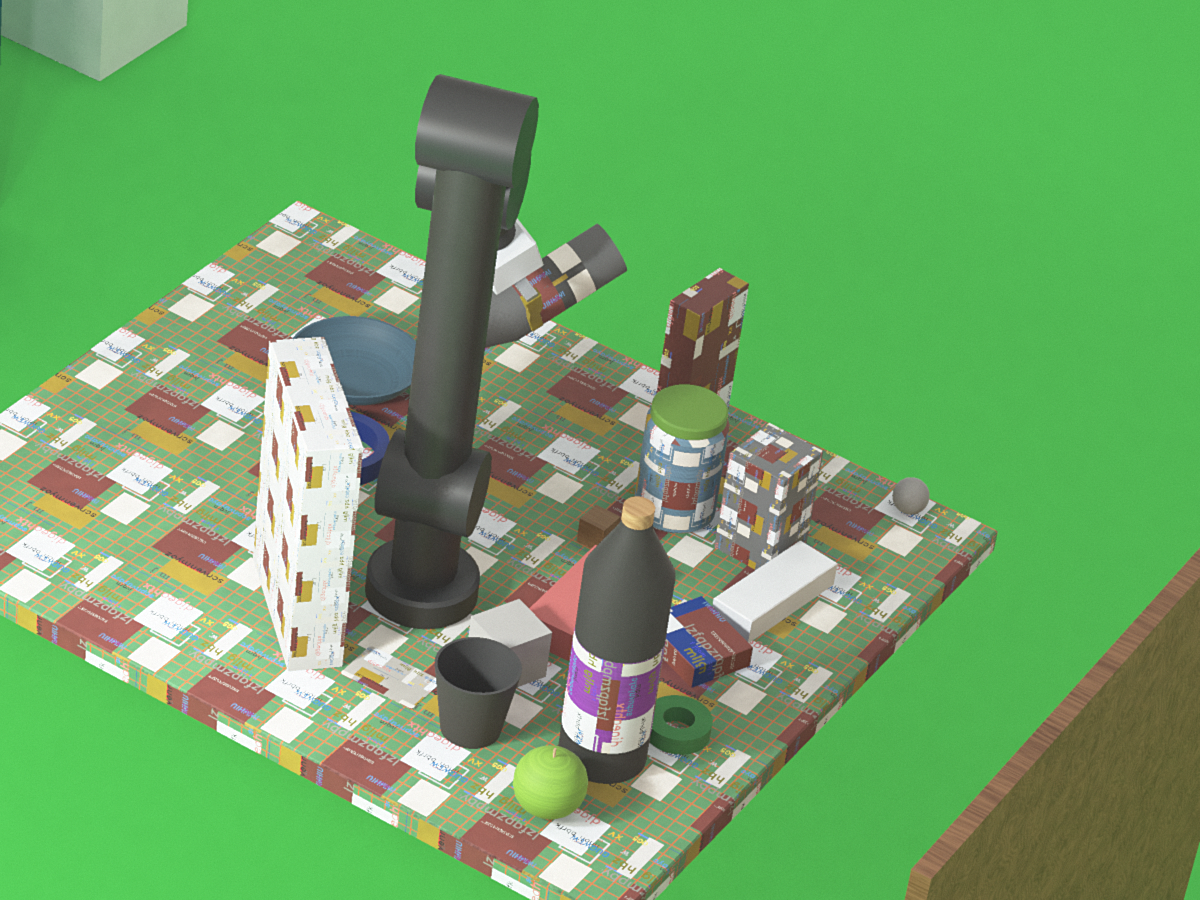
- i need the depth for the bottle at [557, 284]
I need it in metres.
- about 4.28 metres
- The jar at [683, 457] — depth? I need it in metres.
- about 4.21 metres
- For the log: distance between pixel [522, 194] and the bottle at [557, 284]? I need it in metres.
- about 0.20 metres
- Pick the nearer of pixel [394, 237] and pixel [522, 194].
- pixel [522, 194]
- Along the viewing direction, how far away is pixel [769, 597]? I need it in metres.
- about 4.16 metres
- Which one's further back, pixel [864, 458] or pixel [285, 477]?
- pixel [864, 458]
